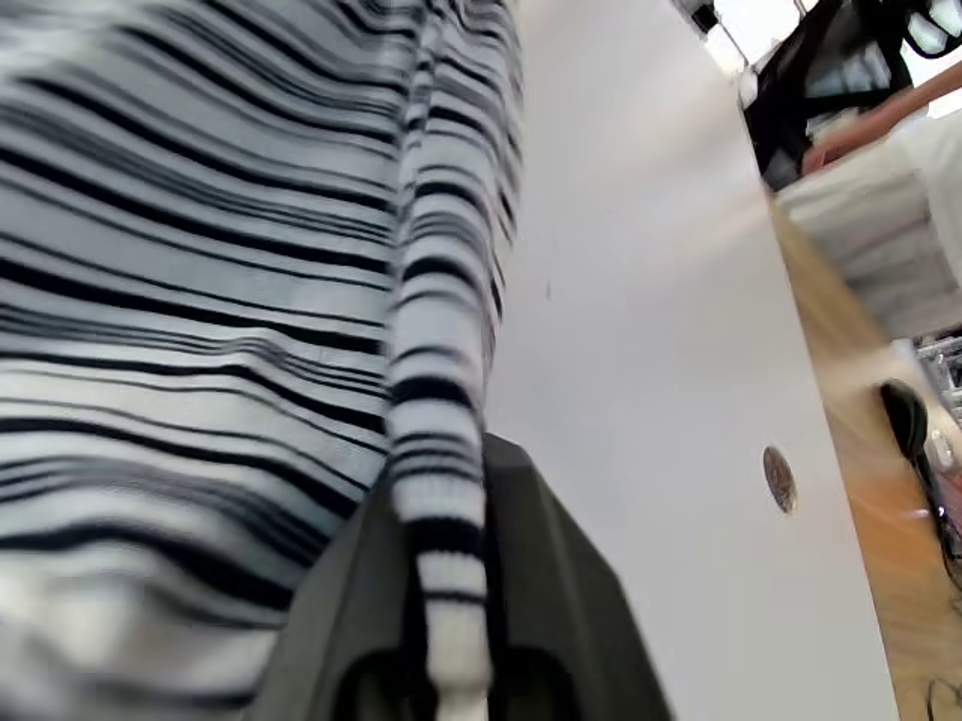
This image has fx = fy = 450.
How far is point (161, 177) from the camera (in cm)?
10.9
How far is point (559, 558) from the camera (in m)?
0.06
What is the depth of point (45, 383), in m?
0.09
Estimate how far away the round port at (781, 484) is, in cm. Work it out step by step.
Physical span ≈ 4.0 cm
Endpoints: (768, 447), (791, 510)
Span in pixels = √((791 − 768)² + (510 − 447)²) = 67 px
Distance from the camera = focal length × physical span ÷ span in pixels = 450 × 4.0 ÷ 67 = 26.9 cm
